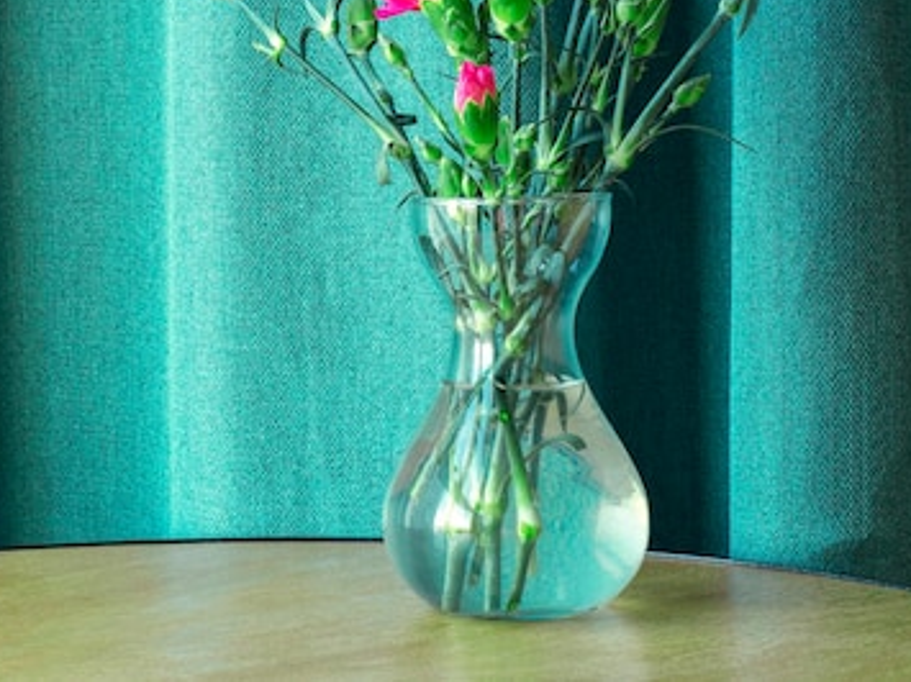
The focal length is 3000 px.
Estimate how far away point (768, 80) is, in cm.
123.0
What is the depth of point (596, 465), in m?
1.068
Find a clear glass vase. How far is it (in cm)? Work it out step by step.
Pixel: (517, 424)
Endpoints: (517, 198), (517, 614)
Size in pixels = 614 - 198 = 416 px
Actual size ≈ 14.8 cm
Distance from the camera = focal length * actual size / size in pixels = 3000 * 14.8 / 416 = 106.7 cm
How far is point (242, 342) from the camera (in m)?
1.279
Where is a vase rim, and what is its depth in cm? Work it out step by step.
Pixel: (517, 198)
Endpoints: (419, 201), (609, 196)
Size in pixels = sqrt((609 - 419)^2 + (201 - 196)^2) = 190 px
Actual size ≈ 6.7 cm
Distance from the camera = focal length * actual size / size in pixels = 3000 * 6.7 / 190 = 105.8 cm
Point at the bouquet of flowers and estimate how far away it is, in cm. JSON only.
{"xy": [540, 103], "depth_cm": 114.3}
